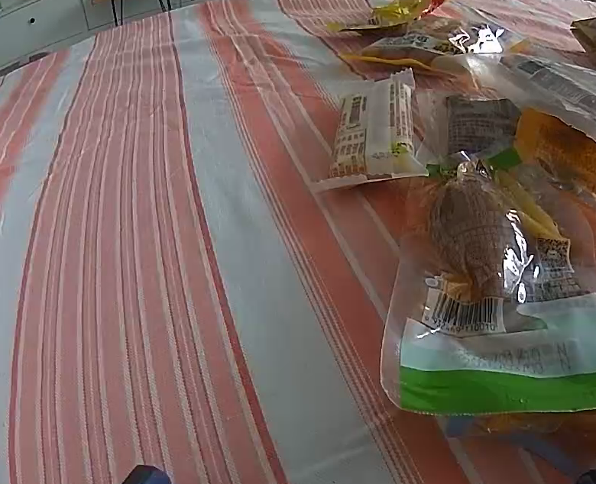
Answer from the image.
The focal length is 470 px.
1. Has the spot at x=549, y=419 got more than 20 cm of space between it and the camera?
Nope
2. What distance is the striped worktop at x=210, y=285 from the camera at? No need to be exact. Tell me briefly.
16 cm from the camera.
3. What's the distance to the spot at x=336, y=442 from the camera position? No need to be exact. Tell me briefly.
Around 12 cm.
4. Is the spot at x=179, y=130 at a shallower depth than the green-labelled snack bag at x=506, y=314?
Nope
5. So how far is the spot at x=114, y=482 from the green-labelled snack bag at x=506, y=314? No need to be exact. Tell me briefly.
Just about 12 cm.
6. What's the range from the camera to the spot at x=114, y=482? No need to be exact. Tell me briefly.
Close to 11 cm.
7. Report the point-to-point distance between the spot at x=549, y=419 and the striped worktop at x=210, y=285. No need to be exact. Answer in a sentence.
I'd say 12 cm.
8. Depth estimate for the spot at x=456, y=431, please. No need to be exact. Answer in a sentence.
It's 10 cm away.
